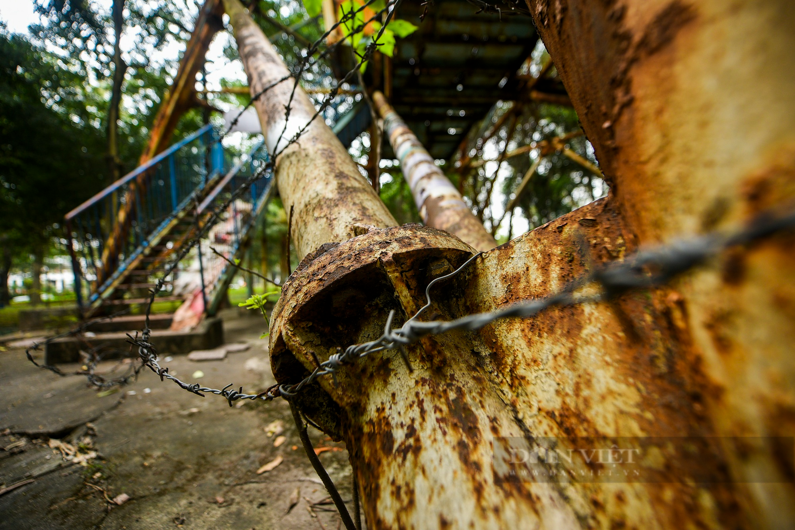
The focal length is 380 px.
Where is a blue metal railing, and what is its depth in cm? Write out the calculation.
Location: (137, 210)
Edges: (75, 272), (217, 134)
Size in pixels = √((217 - 75)² + (272 - 134)²) = 198 px
Actual size ≈ 203.3 cm
Distance = focal length × actual size / size in pixels = 380 × 203.3 / 198 = 390.2 cm
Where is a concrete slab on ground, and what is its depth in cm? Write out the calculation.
Location: (122, 347)
Edges: (44, 351), (222, 334)
Size in pixels = √((222 - 44)² + (351 - 334)²) = 179 px
Actual size ≈ 140.2 cm
Distance = focal length × actual size / size in pixels = 380 × 140.2 / 179 = 297.6 cm
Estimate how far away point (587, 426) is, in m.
0.786
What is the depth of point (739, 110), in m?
0.626
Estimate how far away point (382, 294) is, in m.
0.970
